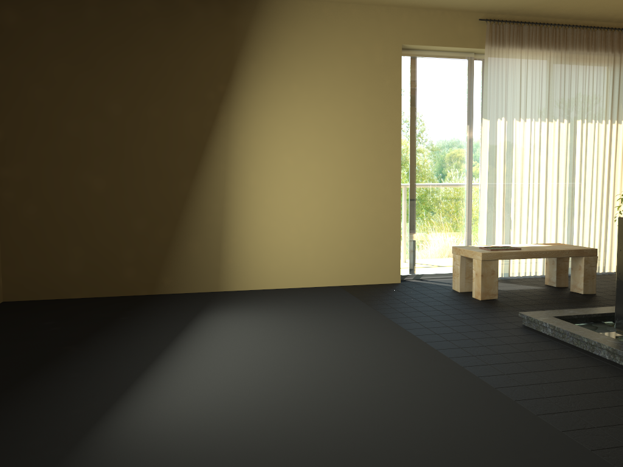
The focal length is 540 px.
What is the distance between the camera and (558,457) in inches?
73.9

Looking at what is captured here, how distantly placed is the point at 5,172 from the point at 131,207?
103 cm

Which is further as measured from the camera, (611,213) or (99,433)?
(611,213)

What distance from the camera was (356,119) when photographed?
5123 mm

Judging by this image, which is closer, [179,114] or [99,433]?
[99,433]

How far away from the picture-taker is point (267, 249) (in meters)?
5.02

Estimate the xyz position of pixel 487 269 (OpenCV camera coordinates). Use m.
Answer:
(1.46, 0.37, 4.48)

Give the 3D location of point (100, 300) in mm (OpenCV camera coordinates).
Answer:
(-1789, 640, 4578)

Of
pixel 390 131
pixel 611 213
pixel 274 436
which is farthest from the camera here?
pixel 611 213

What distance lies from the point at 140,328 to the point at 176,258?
1.26 meters

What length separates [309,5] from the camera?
4957 mm

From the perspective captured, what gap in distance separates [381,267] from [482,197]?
1.26m

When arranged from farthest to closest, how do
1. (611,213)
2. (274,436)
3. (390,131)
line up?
(611,213) → (390,131) → (274,436)

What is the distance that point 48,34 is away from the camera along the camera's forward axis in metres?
4.49

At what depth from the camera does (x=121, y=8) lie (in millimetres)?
4605

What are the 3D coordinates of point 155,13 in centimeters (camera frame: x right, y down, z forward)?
(-135, -183, 467)

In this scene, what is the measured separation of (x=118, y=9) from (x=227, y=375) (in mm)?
3433

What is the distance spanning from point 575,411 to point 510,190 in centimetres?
355

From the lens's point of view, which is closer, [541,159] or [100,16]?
[100,16]

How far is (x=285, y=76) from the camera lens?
4950mm

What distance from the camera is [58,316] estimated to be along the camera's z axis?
402 centimetres

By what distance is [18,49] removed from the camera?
14.6ft

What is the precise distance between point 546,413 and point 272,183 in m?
3.27
